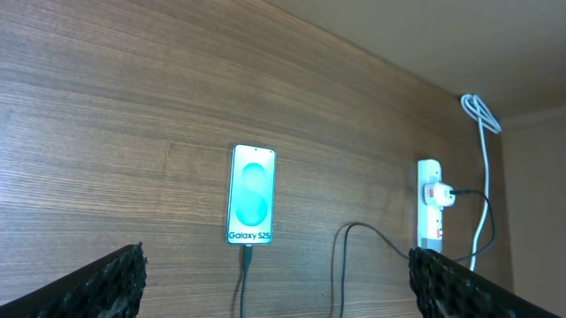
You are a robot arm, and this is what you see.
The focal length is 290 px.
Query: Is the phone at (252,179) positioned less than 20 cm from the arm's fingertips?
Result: No
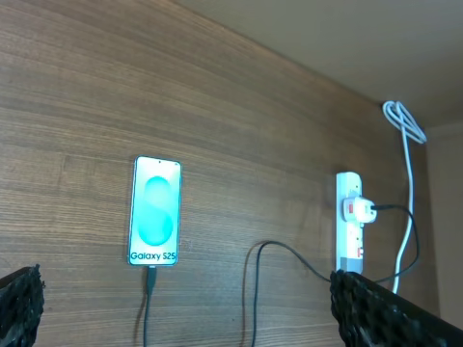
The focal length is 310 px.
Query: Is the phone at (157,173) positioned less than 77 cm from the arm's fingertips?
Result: Yes
